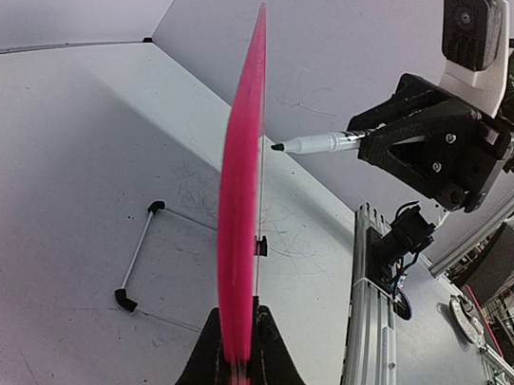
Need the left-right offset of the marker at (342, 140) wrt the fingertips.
Right 0.052 m

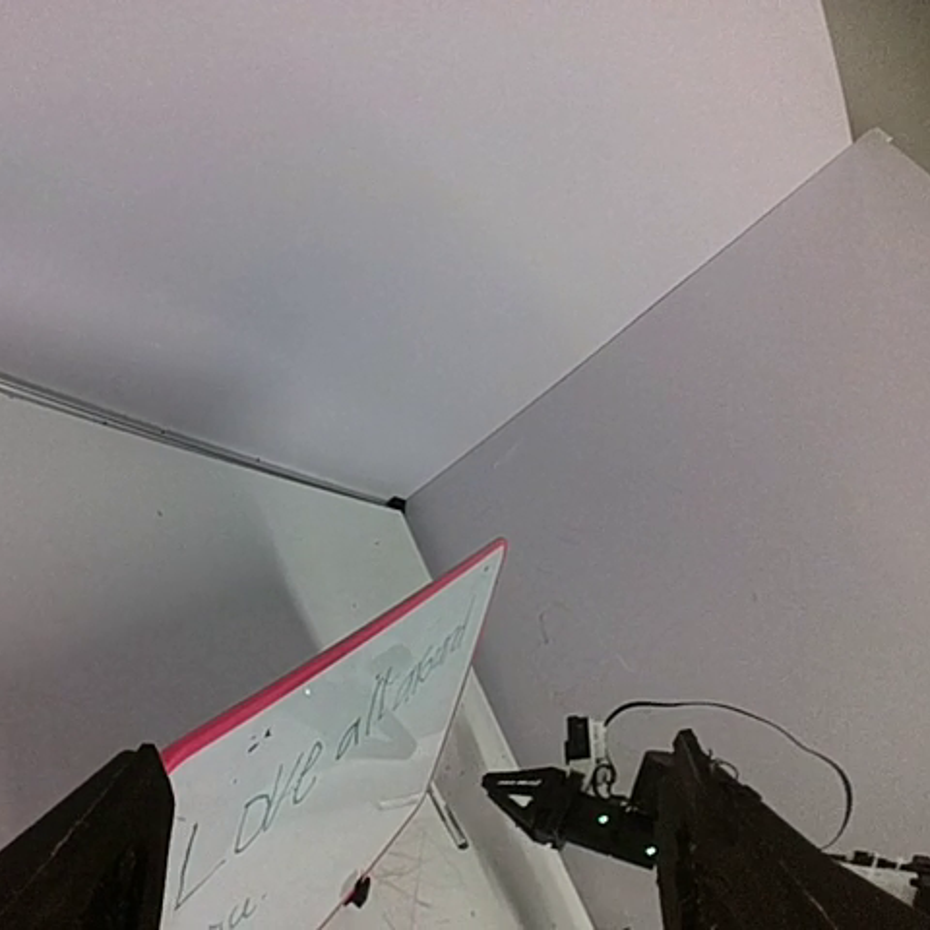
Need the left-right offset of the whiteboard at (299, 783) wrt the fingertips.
Left 0.059 m

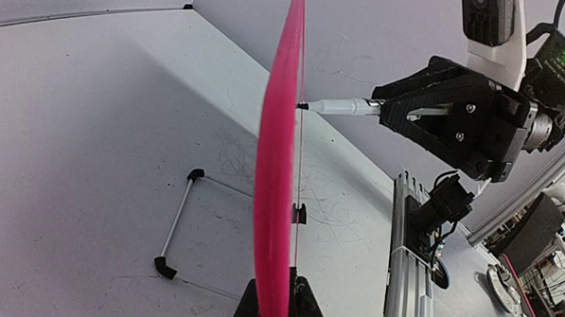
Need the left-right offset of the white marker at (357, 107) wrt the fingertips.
Right 0.044 m

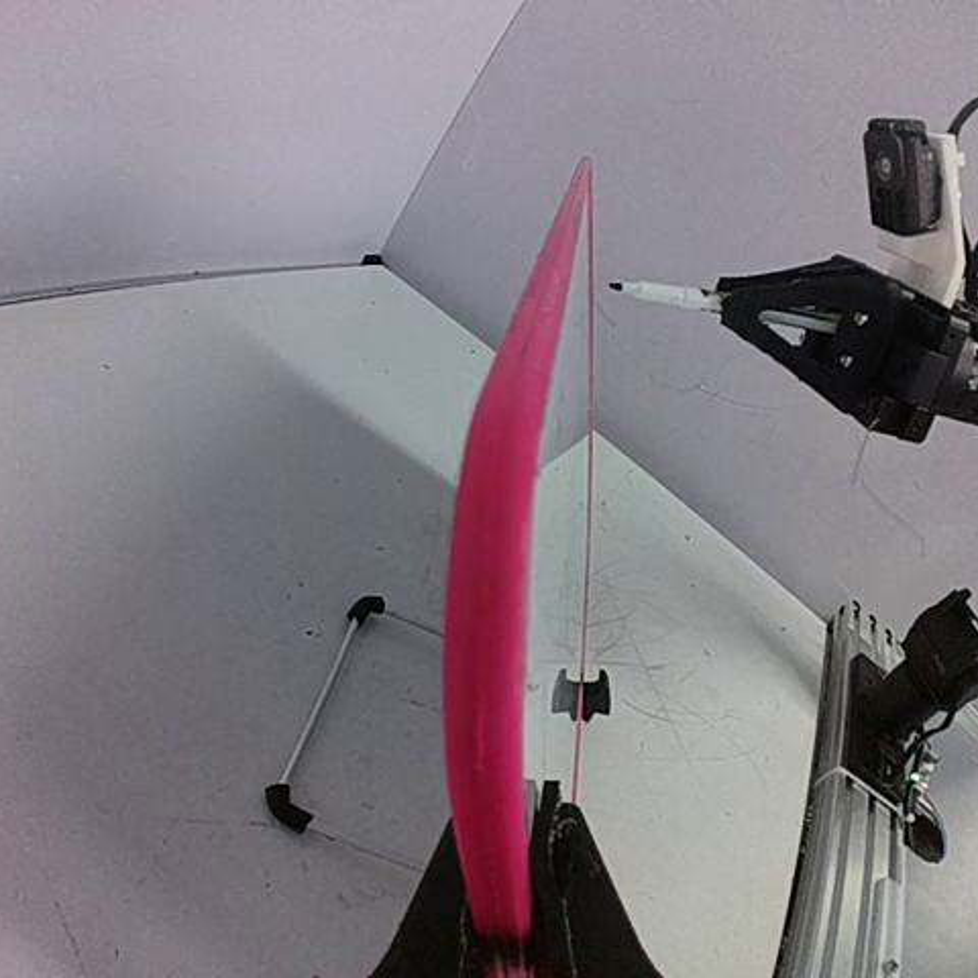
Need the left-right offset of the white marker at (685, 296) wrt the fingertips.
Right 0.073 m

